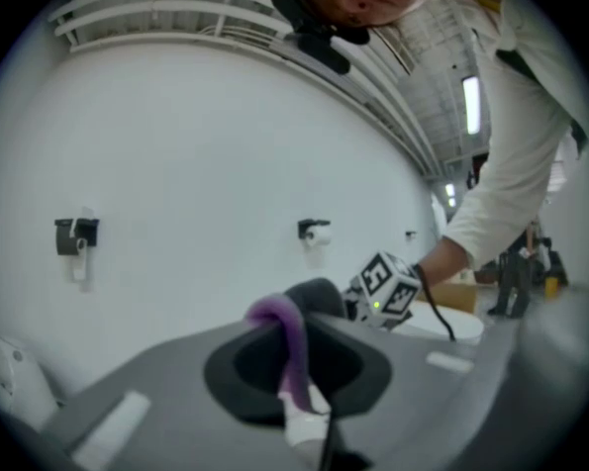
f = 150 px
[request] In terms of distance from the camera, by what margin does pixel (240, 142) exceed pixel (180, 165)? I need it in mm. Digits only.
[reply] 150
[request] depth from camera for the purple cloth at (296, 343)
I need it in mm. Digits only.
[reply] 86
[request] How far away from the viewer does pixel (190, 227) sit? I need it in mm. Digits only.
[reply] 534
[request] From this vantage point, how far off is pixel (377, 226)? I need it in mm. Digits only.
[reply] 1289
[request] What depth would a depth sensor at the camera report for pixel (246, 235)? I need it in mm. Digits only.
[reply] 661
